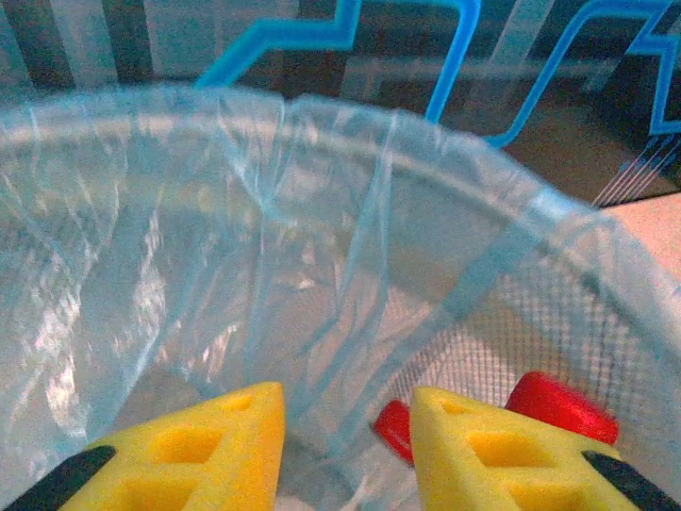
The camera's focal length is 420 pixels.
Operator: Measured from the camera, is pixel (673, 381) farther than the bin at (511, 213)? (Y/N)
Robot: N
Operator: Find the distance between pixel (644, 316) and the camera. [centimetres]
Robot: It's about 11.2cm away.
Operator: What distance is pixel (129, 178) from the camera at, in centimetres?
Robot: Its depth is about 13.4cm.
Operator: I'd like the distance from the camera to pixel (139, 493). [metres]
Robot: Pixel (139, 493) sits about 0.058m away.
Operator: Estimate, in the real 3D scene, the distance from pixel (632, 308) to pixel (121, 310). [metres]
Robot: My estimate is 0.174m.
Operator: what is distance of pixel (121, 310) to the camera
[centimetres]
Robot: Estimated at 16.2cm.
